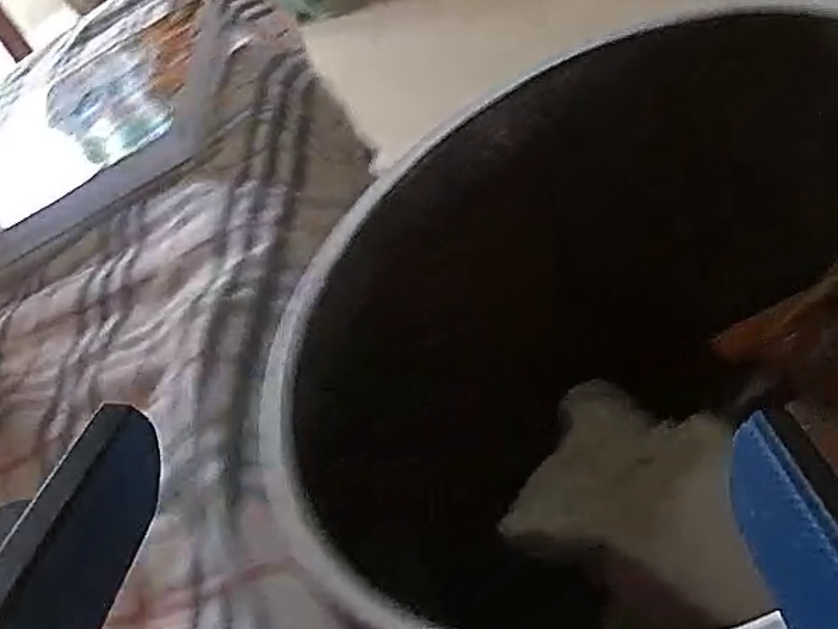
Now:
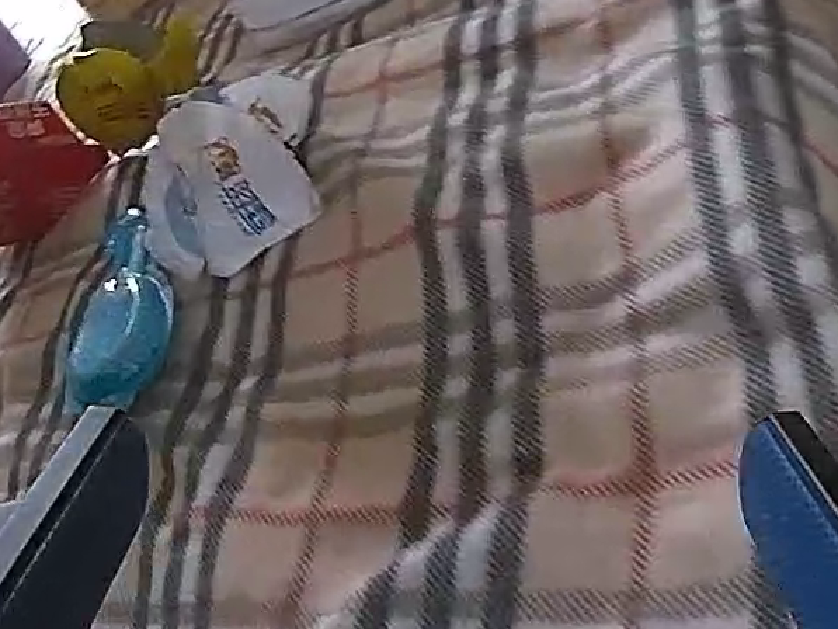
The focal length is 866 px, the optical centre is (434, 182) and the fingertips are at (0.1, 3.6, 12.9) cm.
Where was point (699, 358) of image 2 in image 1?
[170, 534]
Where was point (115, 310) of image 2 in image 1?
out of view
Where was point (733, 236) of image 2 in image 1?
[179, 450]
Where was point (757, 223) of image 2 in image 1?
[193, 440]
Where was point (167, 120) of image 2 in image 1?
out of view
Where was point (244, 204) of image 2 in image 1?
out of view
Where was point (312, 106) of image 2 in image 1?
out of view
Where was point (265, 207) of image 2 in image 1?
out of view
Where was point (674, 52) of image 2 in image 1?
[192, 301]
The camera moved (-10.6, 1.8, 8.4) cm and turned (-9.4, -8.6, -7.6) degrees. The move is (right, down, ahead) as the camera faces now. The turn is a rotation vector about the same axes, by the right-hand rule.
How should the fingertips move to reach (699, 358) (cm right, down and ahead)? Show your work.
In image 1: (170, 534)
Lens distortion: too large to triangulate
Estimated depth ≈ 17.0 cm
Right of the camera ≈ 5.5 cm
Down from the camera ≈ 3.6 cm
Offset = (right, down, depth) − fingertips = (5.5, 3.6, 17.0) − (0.1, 3.6, 12.9) = (5.4, 0.0, 4.1) cm
Between the fingers? no
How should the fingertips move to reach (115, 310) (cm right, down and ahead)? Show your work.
In image 1: out of view, so can't triangulate
Estimated depth ≈ 26.0 cm
Right of the camera ≈ -10.1 cm
Down from the camera ≈ 4.1 cm
Offset = (right, down, depth) − fingertips = (-10.1, 4.1, 26.0) − (0.1, 3.6, 12.9) = (-10.2, 0.5, 13.1) cm
Between the fingers? no
